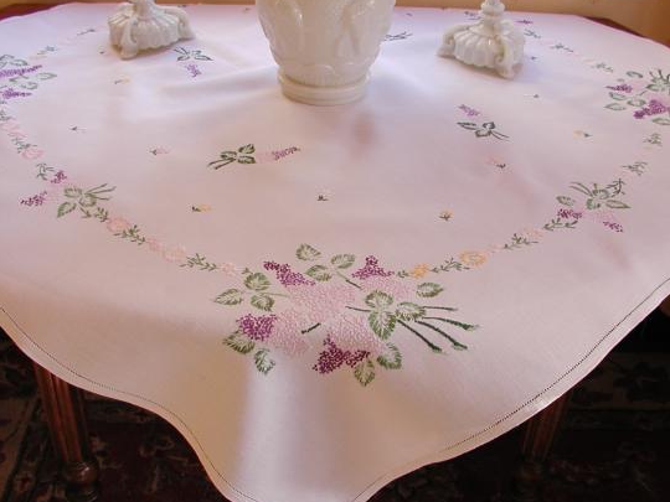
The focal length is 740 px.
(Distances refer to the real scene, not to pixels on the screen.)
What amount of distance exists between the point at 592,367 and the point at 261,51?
926 millimetres

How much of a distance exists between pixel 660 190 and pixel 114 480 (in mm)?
1193

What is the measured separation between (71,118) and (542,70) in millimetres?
820

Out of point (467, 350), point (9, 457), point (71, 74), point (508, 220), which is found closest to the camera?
point (467, 350)

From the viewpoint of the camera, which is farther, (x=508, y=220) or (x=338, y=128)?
(x=338, y=128)

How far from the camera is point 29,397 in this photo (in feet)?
5.74

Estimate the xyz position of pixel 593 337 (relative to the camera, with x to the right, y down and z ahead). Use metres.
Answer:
(0.26, 0.09, 0.75)

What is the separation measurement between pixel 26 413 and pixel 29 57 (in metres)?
0.83

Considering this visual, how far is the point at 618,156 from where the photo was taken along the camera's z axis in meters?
1.05

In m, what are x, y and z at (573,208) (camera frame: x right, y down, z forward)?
(0.30, -0.05, 0.92)

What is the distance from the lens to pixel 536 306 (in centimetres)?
76

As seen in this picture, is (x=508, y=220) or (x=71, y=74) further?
(x=71, y=74)

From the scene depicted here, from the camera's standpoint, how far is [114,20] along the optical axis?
1384 millimetres

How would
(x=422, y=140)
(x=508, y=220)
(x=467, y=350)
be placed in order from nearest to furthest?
(x=467, y=350)
(x=508, y=220)
(x=422, y=140)

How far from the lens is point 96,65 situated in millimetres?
1321

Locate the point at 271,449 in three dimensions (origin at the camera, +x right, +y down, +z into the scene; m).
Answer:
(-0.06, 0.19, 0.70)

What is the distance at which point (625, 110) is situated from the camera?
119 cm

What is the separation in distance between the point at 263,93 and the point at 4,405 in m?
1.05

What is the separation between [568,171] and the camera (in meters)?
1.01

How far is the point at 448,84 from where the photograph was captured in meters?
1.28

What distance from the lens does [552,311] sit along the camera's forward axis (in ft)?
2.48

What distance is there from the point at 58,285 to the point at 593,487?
1231 mm

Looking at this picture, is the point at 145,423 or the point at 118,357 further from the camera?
the point at 145,423
